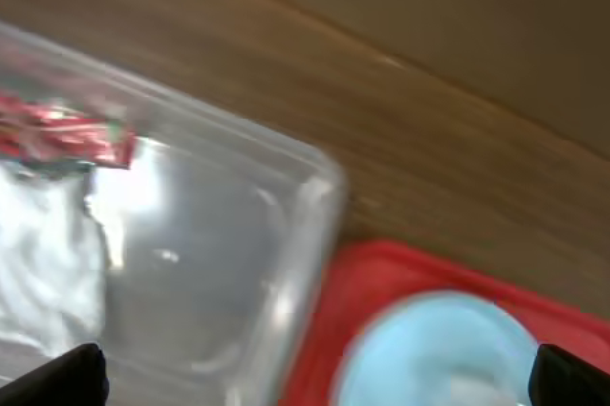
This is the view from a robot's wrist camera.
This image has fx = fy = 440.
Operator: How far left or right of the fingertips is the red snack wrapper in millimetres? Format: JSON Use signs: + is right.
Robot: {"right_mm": -213}
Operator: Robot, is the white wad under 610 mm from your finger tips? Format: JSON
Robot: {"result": true}
